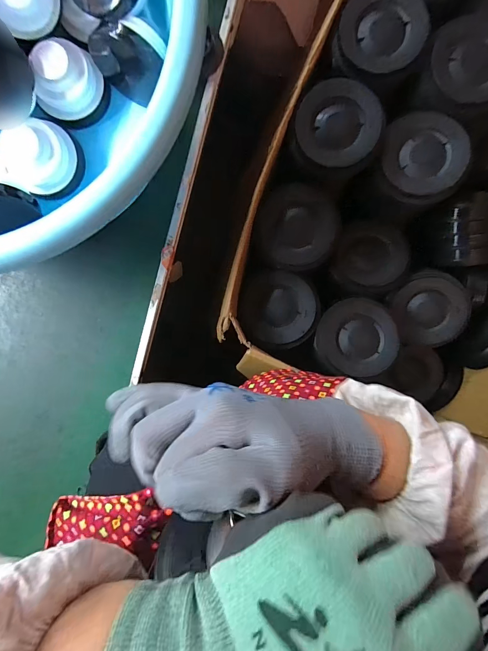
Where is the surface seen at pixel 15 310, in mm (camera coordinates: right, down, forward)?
(-264, -17, 372)

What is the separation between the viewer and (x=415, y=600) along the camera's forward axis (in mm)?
132

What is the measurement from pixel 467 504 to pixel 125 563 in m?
0.238

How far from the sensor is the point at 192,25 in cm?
22.5

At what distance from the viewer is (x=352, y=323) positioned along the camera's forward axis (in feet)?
1.546

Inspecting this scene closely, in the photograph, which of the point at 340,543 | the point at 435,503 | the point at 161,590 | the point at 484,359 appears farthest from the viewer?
the point at 484,359

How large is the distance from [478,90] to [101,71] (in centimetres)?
45.7

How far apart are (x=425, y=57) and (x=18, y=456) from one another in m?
0.700

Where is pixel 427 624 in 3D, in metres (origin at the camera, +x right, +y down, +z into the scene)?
(0.072, 0.117, 0.126)

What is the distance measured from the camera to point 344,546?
14.5cm

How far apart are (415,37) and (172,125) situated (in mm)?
375

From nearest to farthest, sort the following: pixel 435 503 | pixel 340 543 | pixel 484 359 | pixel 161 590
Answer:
pixel 340 543, pixel 161 590, pixel 435 503, pixel 484 359

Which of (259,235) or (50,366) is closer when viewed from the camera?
(50,366)

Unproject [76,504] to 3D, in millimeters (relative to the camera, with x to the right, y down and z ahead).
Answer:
(-152, 163, 294)

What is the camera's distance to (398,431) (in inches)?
9.56

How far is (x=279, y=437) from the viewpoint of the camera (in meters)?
0.182

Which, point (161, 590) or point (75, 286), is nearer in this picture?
point (161, 590)

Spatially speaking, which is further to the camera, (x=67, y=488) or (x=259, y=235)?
(x=259, y=235)

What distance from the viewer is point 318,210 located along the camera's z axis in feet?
1.478

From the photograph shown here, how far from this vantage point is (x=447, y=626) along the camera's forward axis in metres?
0.126

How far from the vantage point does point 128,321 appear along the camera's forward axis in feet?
1.226

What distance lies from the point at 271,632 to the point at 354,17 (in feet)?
1.944

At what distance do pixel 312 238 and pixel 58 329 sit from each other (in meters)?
0.352
